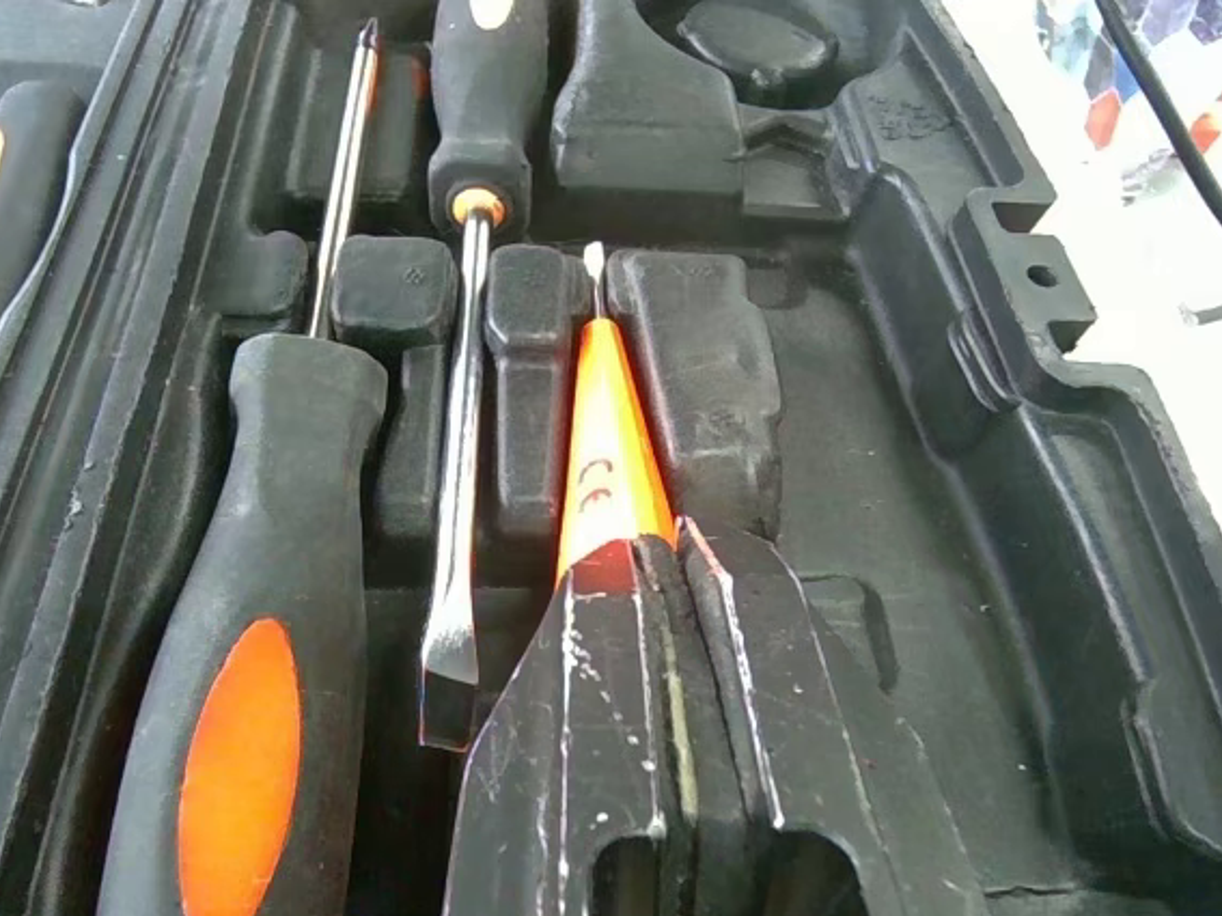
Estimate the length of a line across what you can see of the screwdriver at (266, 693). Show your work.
Actual span ≈ 2.2 cm
Endpoints: (151, 676), (362, 707)
Span in pixels = √((362 − 151)² + (707 − 676)²) = 213 px
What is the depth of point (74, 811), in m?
0.084
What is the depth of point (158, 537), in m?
0.101
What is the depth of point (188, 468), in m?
0.107
